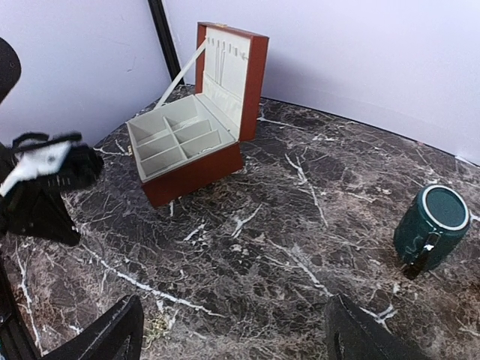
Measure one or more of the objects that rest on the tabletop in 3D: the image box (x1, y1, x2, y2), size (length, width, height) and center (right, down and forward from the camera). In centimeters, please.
1. dark green mug: [394, 184, 470, 280], [10.7, 7.8, 8.6], [23.9, 7.0, 26.5] cm

